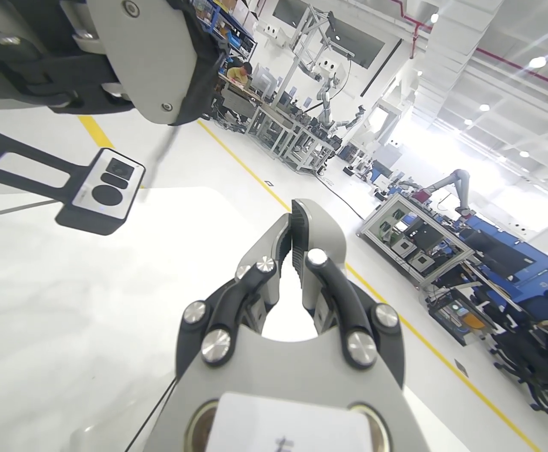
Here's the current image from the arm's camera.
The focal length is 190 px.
[request] am i right that the surface at (x=490, y=159) is further from camera than the open framed cabinet located at (x=411, y=240)
True or false?
[reply] true
[request] Depth of the surface at (x=409, y=169) from the viewer? Use m. Reply in plain English.
[reply] Maybe 5.9 m.
[request] Along the viewing direction, how far away is the surface at (x=462, y=11)? Use m. Reply in plain English.
[reply] Around 3.2 m.
[request] distance camera the surface at (x=165, y=202)
Use m. Reply in plain English.
[reply] Depth: 0.5 m.
[request] So how much further back is the surface at (x=230, y=34) than the surface at (x=352, y=316), then? Use m. Reply in plain English.
[reply] It's 3.9 m farther away.
[request] please estimate depth for the surface at (x=392, y=85)
Use m. Reply in plain English.
[reply] 5.8 m from the camera.
[request] What's the length of the vector from the surface at (x=352, y=316) to the open framed cabinet located at (x=411, y=240)? Use m. Reply in plain English.
[reply] Estimated: 3.5 m.
